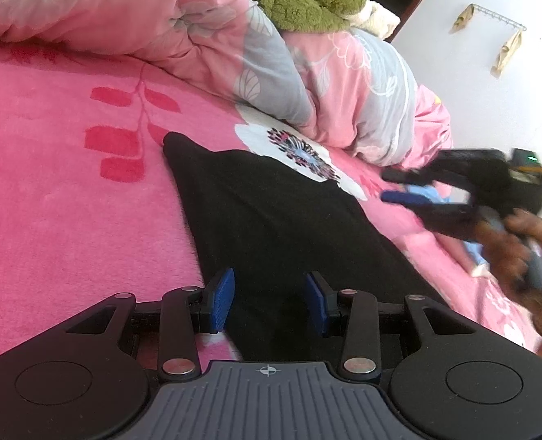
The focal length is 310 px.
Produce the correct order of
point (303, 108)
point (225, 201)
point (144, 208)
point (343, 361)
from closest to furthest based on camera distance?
point (343, 361)
point (144, 208)
point (225, 201)
point (303, 108)

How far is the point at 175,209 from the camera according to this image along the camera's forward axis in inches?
7.04

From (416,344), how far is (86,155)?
0.195m

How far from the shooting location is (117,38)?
0.843ft

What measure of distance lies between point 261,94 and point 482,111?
1.515m

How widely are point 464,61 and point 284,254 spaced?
1.904 metres

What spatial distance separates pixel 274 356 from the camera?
0.126 m

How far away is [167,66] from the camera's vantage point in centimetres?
36.1

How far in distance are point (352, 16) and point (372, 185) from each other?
0.327m

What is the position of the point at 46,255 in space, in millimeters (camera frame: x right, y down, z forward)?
(-92, 15, 101)

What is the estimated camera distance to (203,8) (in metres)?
0.291

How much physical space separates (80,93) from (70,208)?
0.152 m

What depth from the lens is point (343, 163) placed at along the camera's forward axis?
56.4 centimetres

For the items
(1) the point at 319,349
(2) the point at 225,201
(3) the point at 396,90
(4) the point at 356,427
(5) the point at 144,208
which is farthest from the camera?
(3) the point at 396,90

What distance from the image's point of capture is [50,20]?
0.179 meters

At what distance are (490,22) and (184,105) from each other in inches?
78.27

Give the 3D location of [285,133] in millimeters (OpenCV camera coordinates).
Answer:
(24, -137, 474)

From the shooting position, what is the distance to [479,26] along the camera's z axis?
126.7 centimetres

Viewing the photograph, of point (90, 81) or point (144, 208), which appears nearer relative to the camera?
point (144, 208)

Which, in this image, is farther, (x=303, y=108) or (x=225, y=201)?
(x=303, y=108)

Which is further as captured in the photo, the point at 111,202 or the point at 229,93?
the point at 229,93

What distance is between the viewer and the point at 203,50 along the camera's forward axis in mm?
352

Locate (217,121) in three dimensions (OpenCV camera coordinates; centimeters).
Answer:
(-6.5, -11.9, 35.4)
